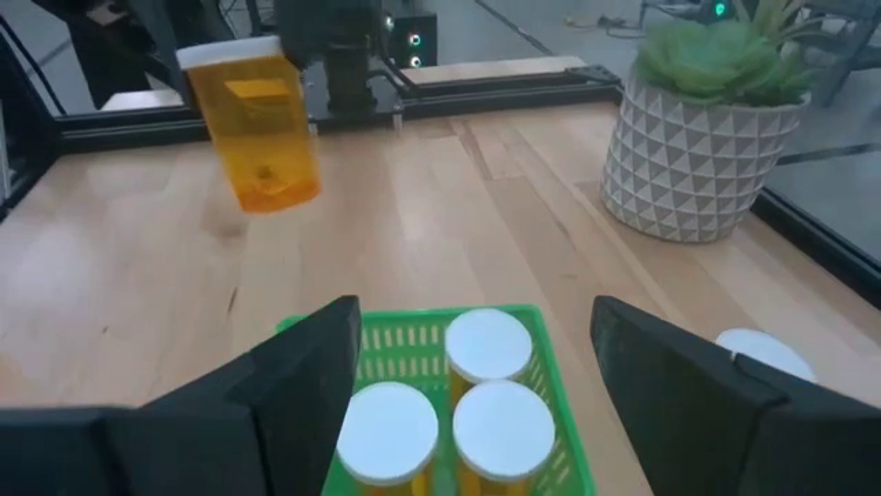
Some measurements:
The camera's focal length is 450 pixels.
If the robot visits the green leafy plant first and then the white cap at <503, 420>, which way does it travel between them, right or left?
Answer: Left
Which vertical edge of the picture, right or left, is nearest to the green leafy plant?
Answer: Right
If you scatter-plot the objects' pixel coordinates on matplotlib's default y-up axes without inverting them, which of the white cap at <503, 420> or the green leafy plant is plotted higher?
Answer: The white cap
